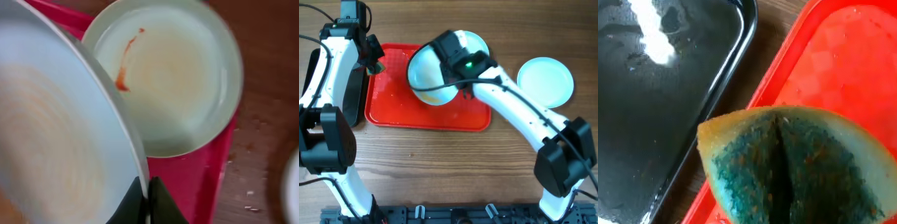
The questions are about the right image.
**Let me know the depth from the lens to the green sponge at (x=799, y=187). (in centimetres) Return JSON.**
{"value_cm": 6.7}

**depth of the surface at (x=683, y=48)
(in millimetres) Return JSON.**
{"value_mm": 197}

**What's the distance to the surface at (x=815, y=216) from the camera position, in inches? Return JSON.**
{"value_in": 2.5}

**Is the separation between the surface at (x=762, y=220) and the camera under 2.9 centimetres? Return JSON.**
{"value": false}

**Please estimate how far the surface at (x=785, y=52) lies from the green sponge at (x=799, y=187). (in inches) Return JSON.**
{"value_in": 5.0}

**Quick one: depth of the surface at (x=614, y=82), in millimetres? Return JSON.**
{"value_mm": 202}

